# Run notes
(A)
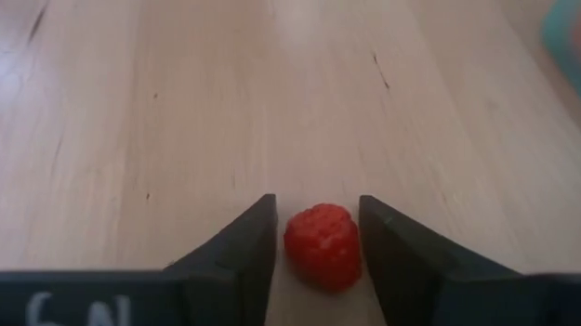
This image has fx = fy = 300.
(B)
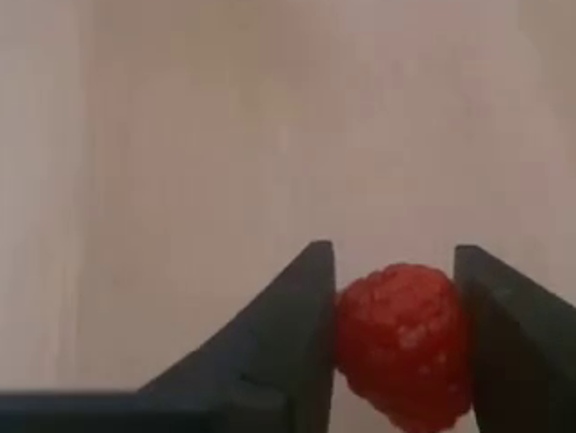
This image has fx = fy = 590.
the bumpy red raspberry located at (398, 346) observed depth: 94mm
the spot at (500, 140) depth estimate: 167mm
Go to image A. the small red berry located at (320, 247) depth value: 90mm
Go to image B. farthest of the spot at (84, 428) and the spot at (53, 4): The spot at (53, 4)
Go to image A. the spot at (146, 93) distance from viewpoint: 132mm
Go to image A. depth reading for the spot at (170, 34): 144mm
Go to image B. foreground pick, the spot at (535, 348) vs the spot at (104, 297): The spot at (535, 348)
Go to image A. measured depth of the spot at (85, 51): 141mm
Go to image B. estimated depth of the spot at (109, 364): 154mm
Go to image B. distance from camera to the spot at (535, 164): 163mm
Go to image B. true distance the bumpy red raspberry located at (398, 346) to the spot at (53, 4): 174mm
